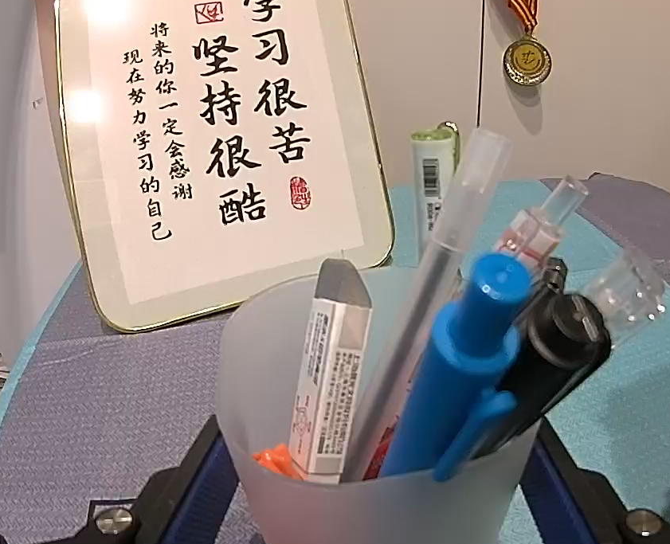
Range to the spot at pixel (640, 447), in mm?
Approximately 175mm.
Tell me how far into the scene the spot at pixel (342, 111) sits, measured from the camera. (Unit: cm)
Approximately 30.3cm.
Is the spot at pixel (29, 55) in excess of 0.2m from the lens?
Yes.
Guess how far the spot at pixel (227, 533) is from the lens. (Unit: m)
Approximately 0.159m.
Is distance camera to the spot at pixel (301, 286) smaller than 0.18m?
Yes.
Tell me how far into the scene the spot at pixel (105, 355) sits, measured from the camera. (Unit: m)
Approximately 0.251m.
